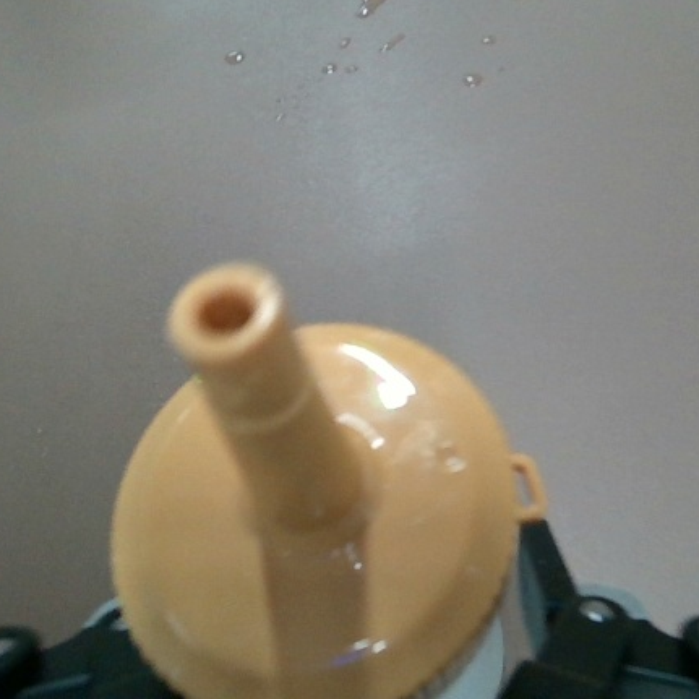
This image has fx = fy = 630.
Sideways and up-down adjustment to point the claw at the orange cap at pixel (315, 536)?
Shift 1 centimetre left and 3 centimetres up.
